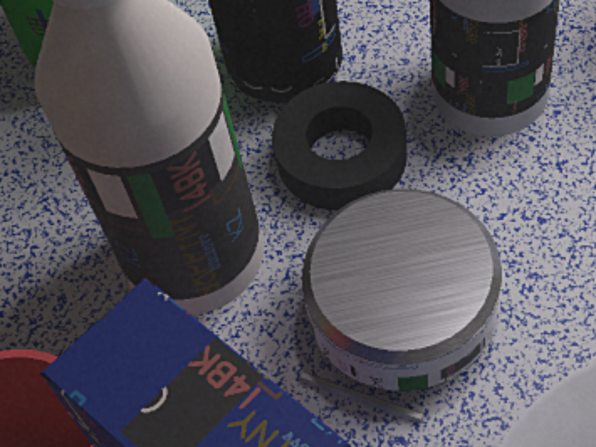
how far apart the surface at (249, 215) and the bottle at (494, 0)
Round it.

Around 14 cm, point to point.

What's the range from the camera to the bottle at (494, 0)? Round it.

I'd say 45 cm.

Am I right that the surface at (583, 46) is closer to the camera than the surface at (427, 241), or not?

No.

What is the distance between the camera and the can at (402, 289)? Round it.

Depth: 45 cm.

Need depth of the surface at (249, 215) from the camera. Round it.

The surface at (249, 215) sits about 48 cm away.

Let me know the depth of the surface at (214, 231). Round it.

It's about 46 cm away.

Report the depth value at the surface at (417, 414). Round it.

It's roughly 46 cm from the lens.

